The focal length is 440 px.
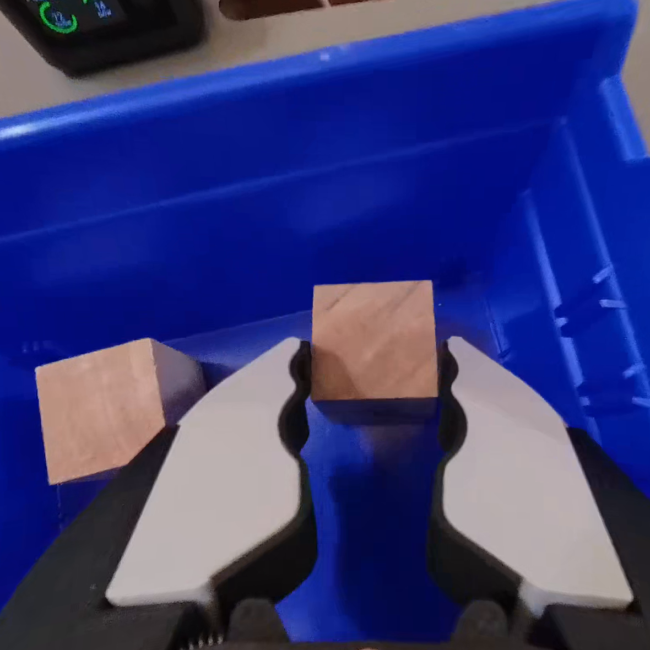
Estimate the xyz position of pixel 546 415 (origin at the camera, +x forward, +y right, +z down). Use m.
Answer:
(0.089, 0.048, 0.020)

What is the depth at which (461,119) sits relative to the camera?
0.347ft

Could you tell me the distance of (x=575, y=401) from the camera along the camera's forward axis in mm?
116

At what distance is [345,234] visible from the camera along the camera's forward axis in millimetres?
142

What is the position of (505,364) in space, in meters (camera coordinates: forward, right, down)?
(0.166, 0.072, 0.016)

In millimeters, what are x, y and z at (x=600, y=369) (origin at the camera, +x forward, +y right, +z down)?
(105, 71, 11)

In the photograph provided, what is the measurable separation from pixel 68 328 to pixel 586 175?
0.559 ft

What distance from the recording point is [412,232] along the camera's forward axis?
5.75 inches

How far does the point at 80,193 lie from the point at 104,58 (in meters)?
0.152

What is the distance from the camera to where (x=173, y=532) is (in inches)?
2.78

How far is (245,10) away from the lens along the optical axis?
0.782 feet

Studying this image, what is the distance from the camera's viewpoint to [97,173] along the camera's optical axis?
110 mm

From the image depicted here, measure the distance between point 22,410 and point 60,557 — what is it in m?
0.133

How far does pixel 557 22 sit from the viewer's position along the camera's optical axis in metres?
0.087

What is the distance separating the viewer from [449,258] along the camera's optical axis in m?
0.165
